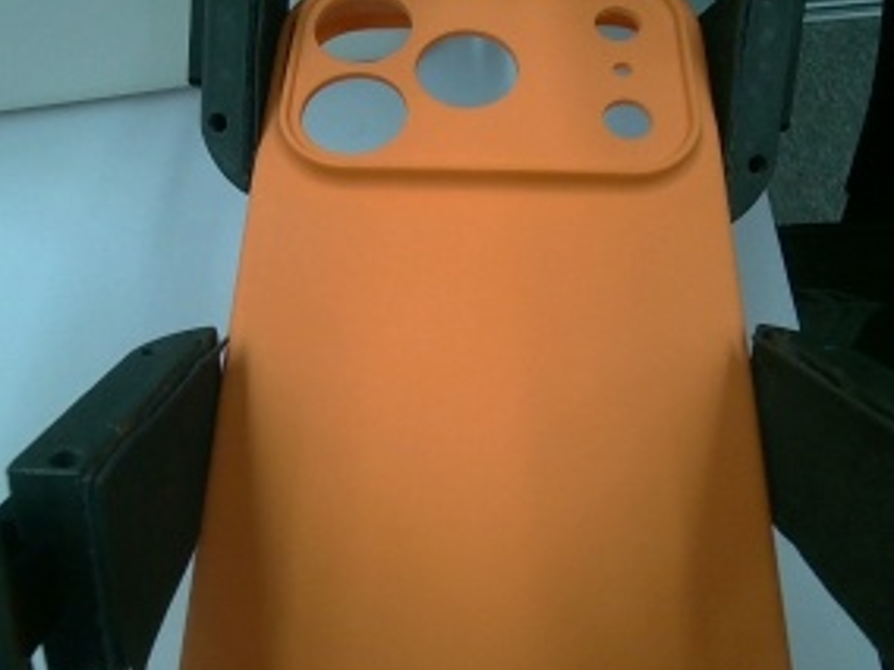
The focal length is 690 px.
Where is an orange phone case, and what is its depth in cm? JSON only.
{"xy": [486, 533], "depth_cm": 7.9}
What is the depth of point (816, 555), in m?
0.07
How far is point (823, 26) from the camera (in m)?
1.11
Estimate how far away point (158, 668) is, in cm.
18.3
